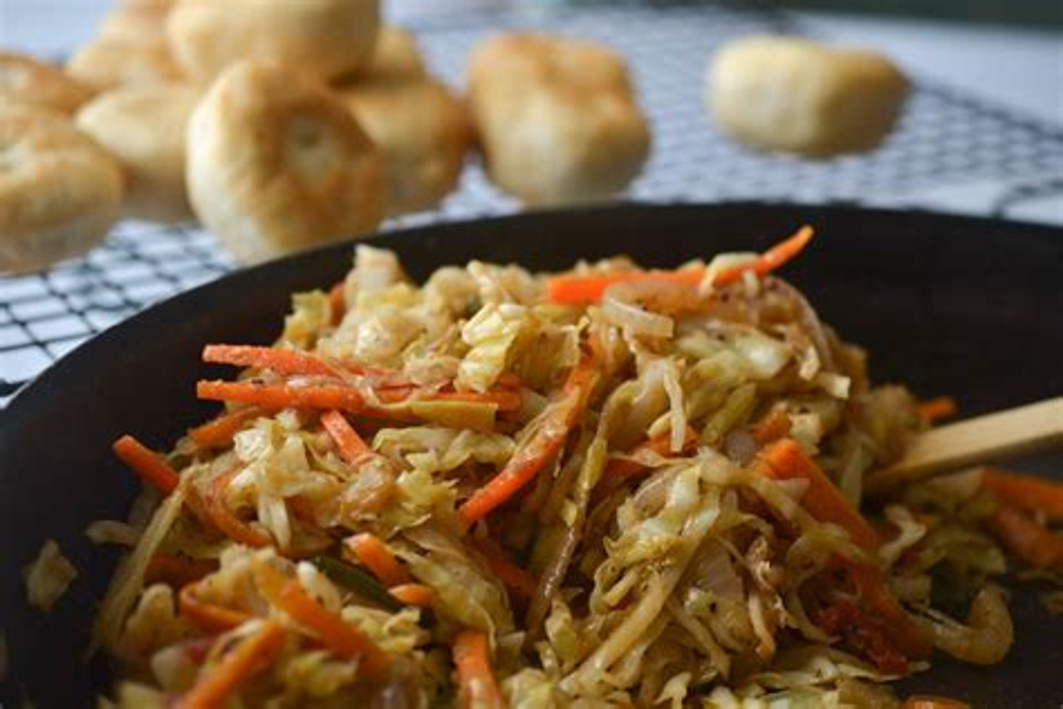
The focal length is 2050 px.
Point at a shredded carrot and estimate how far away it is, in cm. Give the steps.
Position in the image: (687, 277)
Endpoints: (548, 295), (810, 238)
Apparent size = √((810 - 548)² + (295 - 238)²) = 268 px
Physical size ≈ 6.1 cm
Distance from the camera = focal length × physical size / apparent size = 2050 × 6.1 / 268 = 46.7 cm
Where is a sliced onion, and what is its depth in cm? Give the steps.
Position in the image: (635, 317)
Endpoints: (602, 304), (671, 333)
Apparent size = √((671 - 602)² + (333 - 304)²) = 75 px
Physical size ≈ 1.7 cm
Distance from the camera = focal length × physical size / apparent size = 2050 × 1.7 / 75 = 46.5 cm
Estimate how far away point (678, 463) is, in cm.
43.0
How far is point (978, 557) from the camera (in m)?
0.49
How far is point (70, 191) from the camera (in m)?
0.56
